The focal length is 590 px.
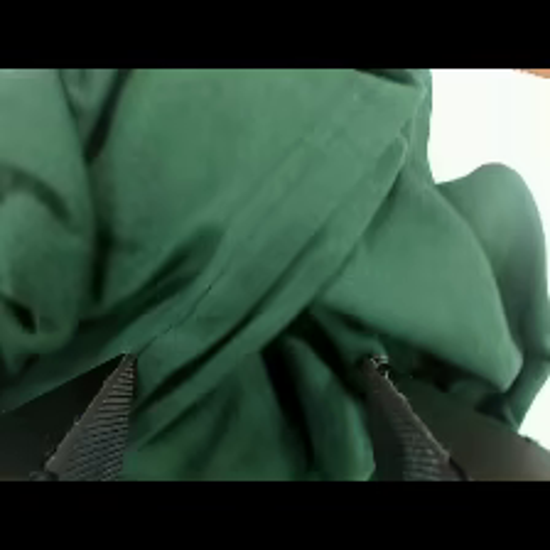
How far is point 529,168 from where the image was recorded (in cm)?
24.8

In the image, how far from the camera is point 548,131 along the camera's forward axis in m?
0.252

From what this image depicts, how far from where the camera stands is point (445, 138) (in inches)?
9.78

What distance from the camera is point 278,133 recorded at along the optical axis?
143 mm

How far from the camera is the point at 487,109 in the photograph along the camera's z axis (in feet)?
0.831

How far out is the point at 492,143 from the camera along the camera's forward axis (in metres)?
0.250

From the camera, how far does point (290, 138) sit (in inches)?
5.65

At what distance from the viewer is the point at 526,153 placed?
250mm

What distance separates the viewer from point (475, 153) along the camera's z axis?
248 mm
